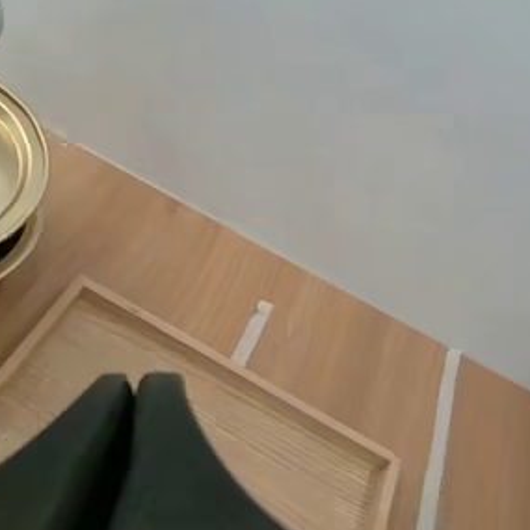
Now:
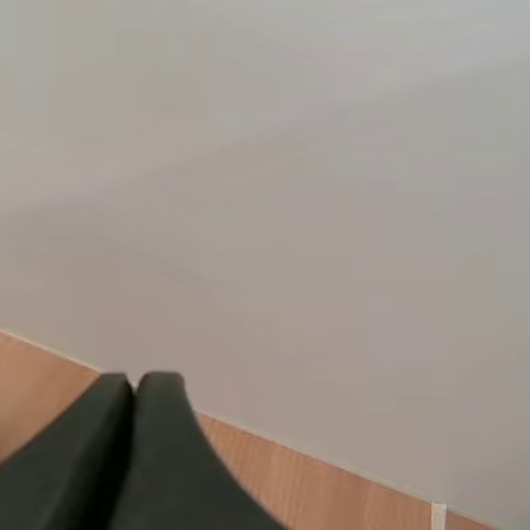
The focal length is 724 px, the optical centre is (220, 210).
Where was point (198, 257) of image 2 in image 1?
[260, 74]
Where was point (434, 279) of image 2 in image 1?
[498, 125]
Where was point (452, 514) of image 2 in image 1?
[466, 359]
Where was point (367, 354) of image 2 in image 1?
[414, 194]
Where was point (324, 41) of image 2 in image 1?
out of view
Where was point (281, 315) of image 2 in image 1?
[335, 144]
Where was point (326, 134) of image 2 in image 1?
out of view
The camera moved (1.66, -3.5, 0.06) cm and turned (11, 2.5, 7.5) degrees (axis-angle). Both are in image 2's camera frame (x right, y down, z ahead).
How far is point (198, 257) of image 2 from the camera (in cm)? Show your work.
Same point in image 1: (260, 74)
Lens distortion: small
With the camera's turn undone = (260, 74) rotated by (-11, -2.5, -7.5) degrees = (219, 212)
Parallax in y = 212 − 257 = -45 px
Pixels from centre = 212 − 210 = 2 px
Depth = (focal length × move down − pixels from centre × move ahead) ÷ parallax = (724 × (-3.5) − 2 × 0.06) ÷ (-45) = (-2534 − 0.12) ÷ (-45) = -2534.12 ÷ (-45) = 56.3 cm
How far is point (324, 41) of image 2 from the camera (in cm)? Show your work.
Same point in image 1: out of view, so can't triangulate
Depth ≈ 45.5 cm
